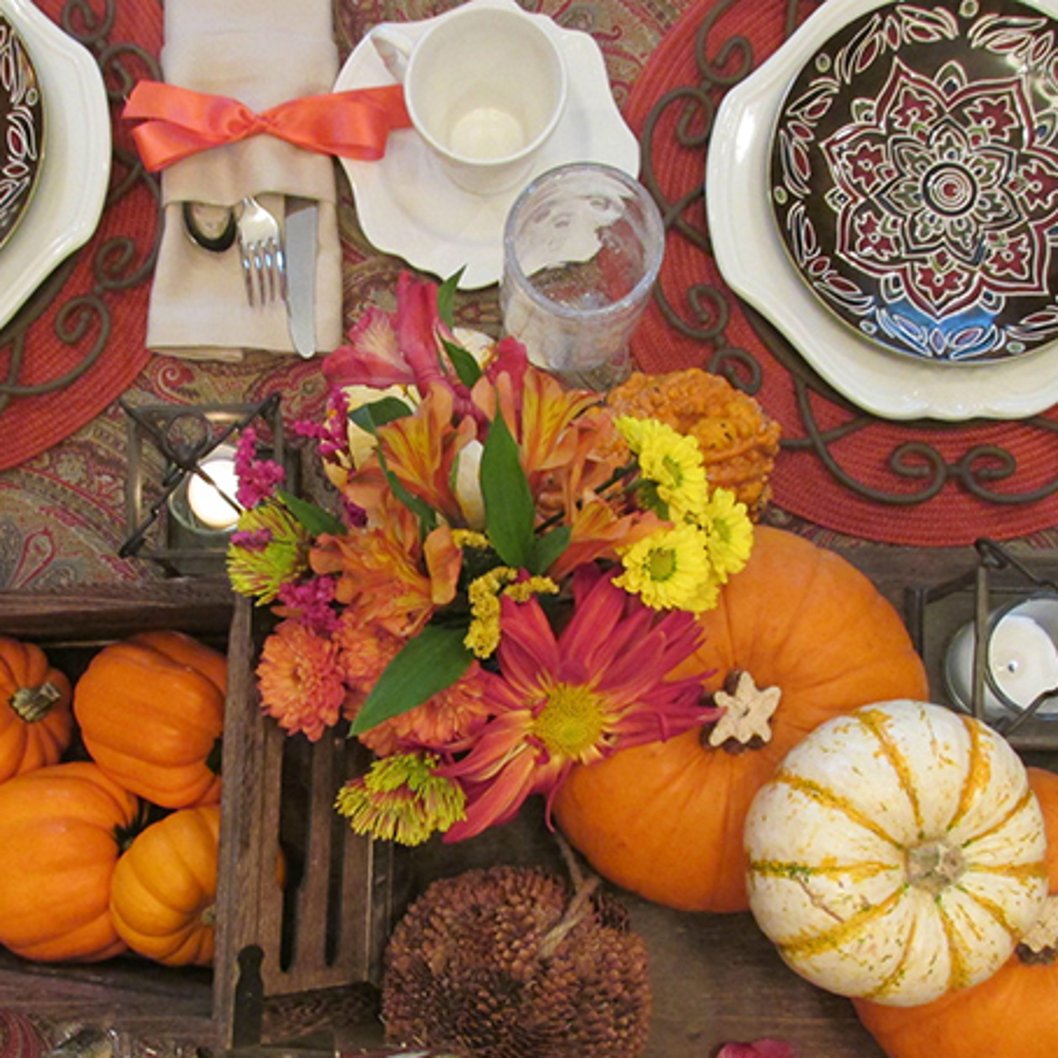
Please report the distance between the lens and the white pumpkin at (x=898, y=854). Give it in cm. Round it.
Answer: 64 centimetres.
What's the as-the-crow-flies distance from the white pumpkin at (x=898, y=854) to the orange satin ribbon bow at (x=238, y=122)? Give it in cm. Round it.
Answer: 61 centimetres.
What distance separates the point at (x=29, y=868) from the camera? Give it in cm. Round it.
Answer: 73 centimetres.
